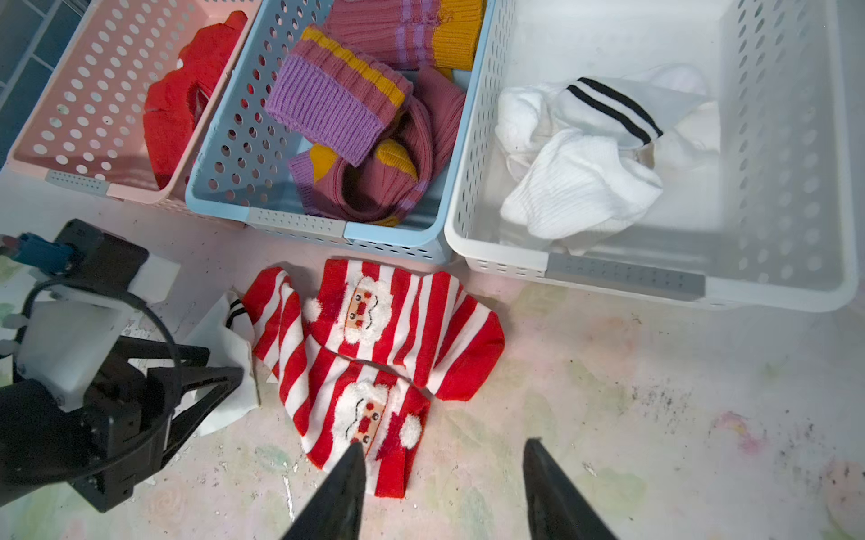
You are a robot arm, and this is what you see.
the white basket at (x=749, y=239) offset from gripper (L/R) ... Right: 0.221 m.
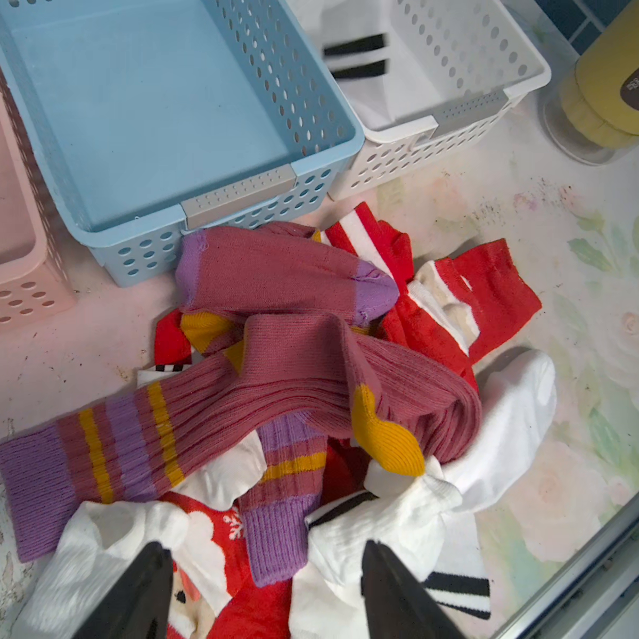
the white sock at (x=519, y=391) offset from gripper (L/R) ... Right: 0.200 m.
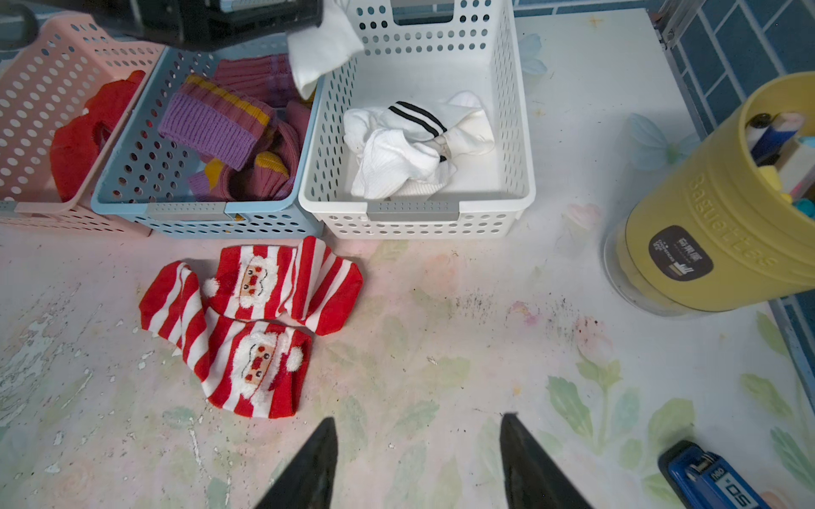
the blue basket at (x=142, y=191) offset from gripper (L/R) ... Left: 0.307 m.
